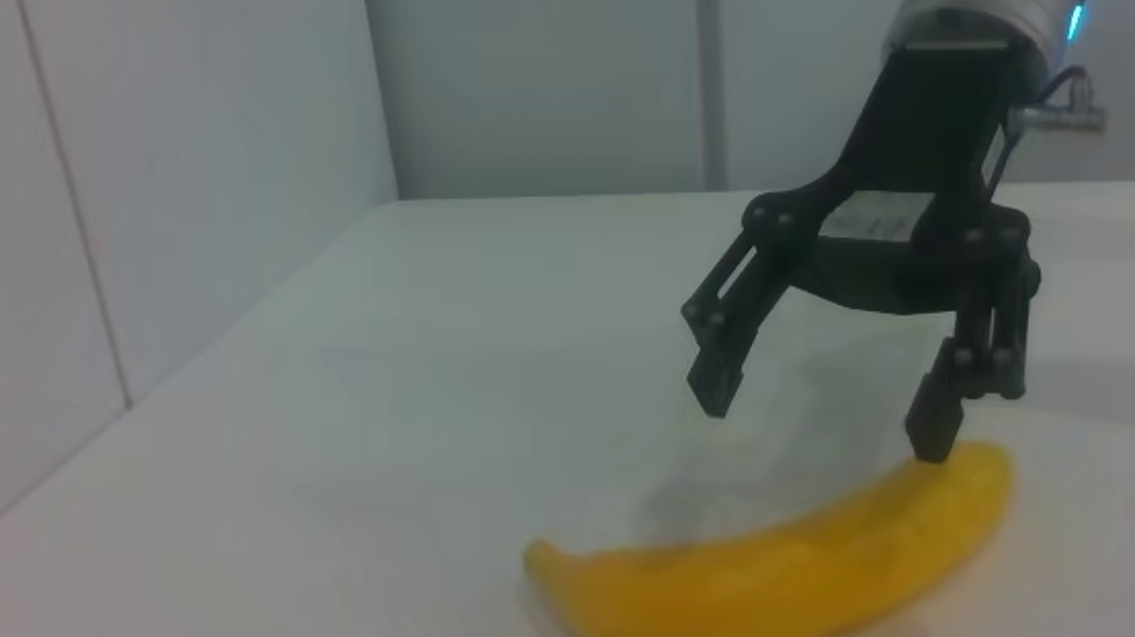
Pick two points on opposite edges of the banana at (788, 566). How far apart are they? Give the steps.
Real size: about 16.4 cm
Opposite edges: (561, 619), (1000, 517)
Size in the image = sqrt((1000 - 561)^2 + (619 - 517)^2) = 451 px
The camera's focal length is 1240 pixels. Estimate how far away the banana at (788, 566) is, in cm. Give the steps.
Depth = focal length * real size / size in the image = 1240 * 16.4 / 451 = 45.1 cm
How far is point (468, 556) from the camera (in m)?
0.491
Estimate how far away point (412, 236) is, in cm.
86.2
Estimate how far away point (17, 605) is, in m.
0.504
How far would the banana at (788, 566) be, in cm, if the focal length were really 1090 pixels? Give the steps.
Depth = focal length * real size / size in the image = 1090 * 16.4 / 451 = 39.6 cm
